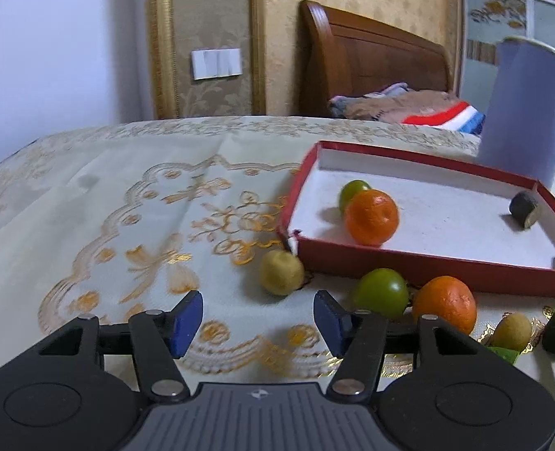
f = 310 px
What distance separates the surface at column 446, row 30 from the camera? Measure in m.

2.041 meters.

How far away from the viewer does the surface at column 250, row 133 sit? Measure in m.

0.486 meters.

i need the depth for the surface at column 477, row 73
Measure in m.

2.602 meters.

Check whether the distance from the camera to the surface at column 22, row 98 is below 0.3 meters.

No.

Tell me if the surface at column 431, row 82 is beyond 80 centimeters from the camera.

Yes.

